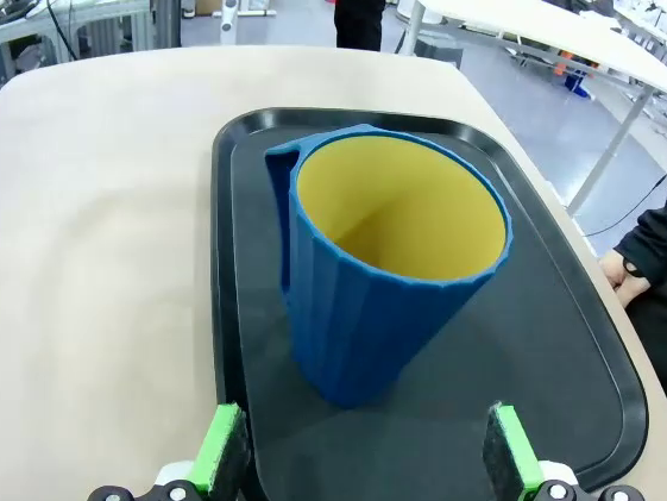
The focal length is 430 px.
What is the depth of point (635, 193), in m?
2.282
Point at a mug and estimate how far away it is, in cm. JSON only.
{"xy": [387, 274], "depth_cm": 12.6}
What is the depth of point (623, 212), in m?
2.095
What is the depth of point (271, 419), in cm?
20.7
